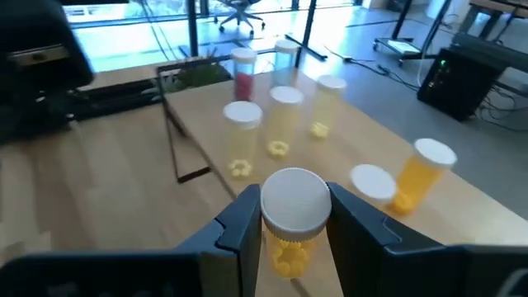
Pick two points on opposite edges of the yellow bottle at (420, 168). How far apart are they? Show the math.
True size ≈ 5.6 cm
Endpoints: (392, 200), (443, 143)
Apparent size = sqrt((443 - 392)^2 + (200 - 143)^2) = 76 px
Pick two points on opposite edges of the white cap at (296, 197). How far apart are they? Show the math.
True size ≈ 2.7 cm
Endpoints: (296, 168), (296, 241)
Apparent size = 241 - 168 = 73 px
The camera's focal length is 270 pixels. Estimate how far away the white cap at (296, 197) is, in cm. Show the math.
Depth = focal length * true size / apparent size = 270 * 2.7 / 73 = 10.0 cm
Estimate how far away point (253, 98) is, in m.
0.324
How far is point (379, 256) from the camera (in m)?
0.060
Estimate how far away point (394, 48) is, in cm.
325.9
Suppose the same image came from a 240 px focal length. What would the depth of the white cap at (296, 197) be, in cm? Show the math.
Depth = focal length * true size / apparent size = 240 * 2.7 / 73 = 8.9 cm
